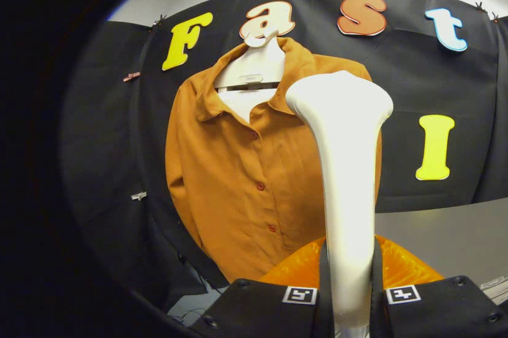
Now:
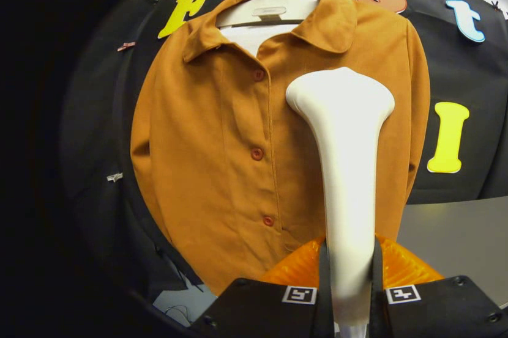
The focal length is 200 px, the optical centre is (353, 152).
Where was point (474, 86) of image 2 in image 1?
[458, 96]
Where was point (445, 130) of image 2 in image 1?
[431, 141]
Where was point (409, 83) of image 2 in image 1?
hidden
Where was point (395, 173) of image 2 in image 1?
hidden
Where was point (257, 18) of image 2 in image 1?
[244, 82]
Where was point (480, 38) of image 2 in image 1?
[462, 46]
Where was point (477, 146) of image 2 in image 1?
[466, 153]
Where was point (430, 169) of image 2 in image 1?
[419, 177]
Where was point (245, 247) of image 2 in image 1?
[257, 247]
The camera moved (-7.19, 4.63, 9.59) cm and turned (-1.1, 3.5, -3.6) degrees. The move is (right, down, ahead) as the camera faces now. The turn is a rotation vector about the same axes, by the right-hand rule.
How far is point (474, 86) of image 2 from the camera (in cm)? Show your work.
Match in image 1: (458, 96)
Lens distortion: too large to triangulate
Depth ≈ 66.4 cm
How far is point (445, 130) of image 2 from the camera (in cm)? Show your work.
Match in image 1: (431, 141)
Lens distortion: too large to triangulate
Depth ≈ 69.4 cm
